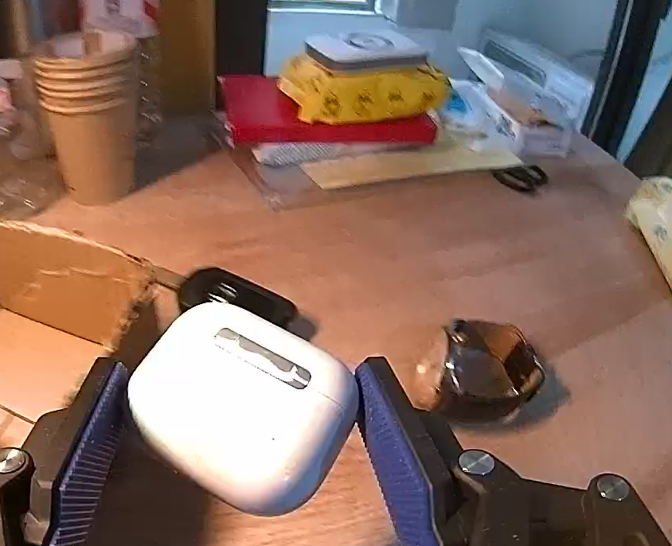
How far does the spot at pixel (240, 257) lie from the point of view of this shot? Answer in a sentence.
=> The range from the camera to the spot at pixel (240, 257) is 0.304 m.
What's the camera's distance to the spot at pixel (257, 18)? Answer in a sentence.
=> The distance between the lens and the spot at pixel (257, 18) is 0.485 m.
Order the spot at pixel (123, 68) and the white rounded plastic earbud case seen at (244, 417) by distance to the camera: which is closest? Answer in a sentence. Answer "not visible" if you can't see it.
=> Looking at the spot at pixel (123, 68) and the white rounded plastic earbud case seen at (244, 417), the camera sits closer to the white rounded plastic earbud case seen at (244, 417).
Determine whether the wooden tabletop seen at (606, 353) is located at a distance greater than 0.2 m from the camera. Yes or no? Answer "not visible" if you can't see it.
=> Yes
